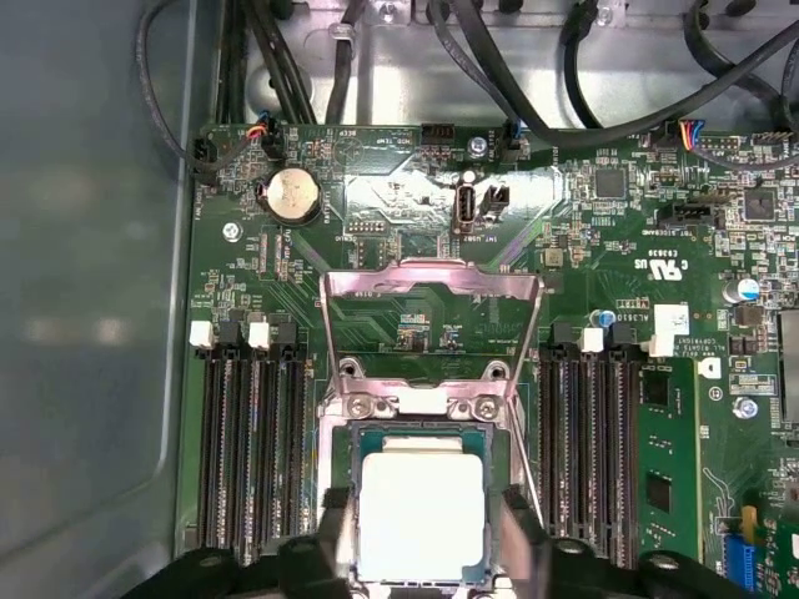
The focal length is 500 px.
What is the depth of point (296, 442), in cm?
18.2
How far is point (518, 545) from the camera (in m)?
0.12
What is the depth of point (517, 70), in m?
0.21
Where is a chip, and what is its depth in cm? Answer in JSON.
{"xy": [658, 487], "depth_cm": 16.4}
